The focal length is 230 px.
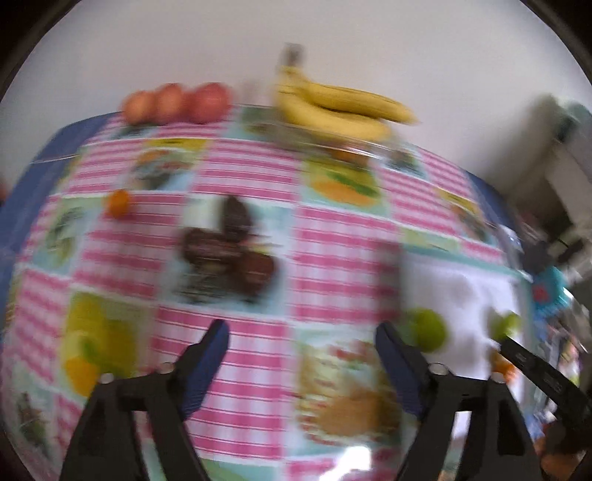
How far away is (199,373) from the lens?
0.073 m

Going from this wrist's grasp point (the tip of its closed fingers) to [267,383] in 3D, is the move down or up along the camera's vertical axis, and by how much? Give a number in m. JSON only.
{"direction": "down", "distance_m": 0.065}

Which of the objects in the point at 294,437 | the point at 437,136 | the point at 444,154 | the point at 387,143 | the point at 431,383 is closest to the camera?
the point at 431,383

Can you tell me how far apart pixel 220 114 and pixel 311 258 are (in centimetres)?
28.1

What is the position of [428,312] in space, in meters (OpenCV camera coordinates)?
(0.115, 0.046, 0.175)

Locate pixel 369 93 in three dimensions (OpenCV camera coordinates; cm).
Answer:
(9.9, -23.6, 24.6)

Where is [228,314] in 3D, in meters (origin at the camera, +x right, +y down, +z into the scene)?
(-0.061, 0.046, 0.182)

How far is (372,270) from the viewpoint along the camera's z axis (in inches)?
8.96

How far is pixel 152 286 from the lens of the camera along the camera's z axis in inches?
6.99

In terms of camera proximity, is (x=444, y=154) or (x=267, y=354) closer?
(x=267, y=354)

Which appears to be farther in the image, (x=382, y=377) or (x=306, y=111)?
(x=306, y=111)

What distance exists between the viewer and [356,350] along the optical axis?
0.188 meters

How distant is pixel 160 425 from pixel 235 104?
46.8cm

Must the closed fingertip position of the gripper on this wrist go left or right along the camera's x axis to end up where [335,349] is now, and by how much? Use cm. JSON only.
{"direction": "right", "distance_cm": 3.1}

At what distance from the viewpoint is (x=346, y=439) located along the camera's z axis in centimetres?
14.8

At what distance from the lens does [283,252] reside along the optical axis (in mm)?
219

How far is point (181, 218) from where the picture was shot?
213 mm

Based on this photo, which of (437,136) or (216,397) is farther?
(437,136)

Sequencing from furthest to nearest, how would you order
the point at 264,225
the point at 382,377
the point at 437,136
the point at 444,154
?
the point at 444,154
the point at 437,136
the point at 264,225
the point at 382,377

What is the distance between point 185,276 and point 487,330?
14.51 inches

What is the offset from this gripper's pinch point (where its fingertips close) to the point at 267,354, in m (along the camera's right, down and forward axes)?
(-0.026, 0.042, 0.043)

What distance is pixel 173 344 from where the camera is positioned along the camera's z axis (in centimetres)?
16.0

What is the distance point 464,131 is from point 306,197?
42.1 centimetres

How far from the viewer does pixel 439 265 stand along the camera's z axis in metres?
0.239

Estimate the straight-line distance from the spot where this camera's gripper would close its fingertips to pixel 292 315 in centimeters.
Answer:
6.4

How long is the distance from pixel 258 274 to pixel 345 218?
0.122 metres

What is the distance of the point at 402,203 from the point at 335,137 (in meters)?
0.126
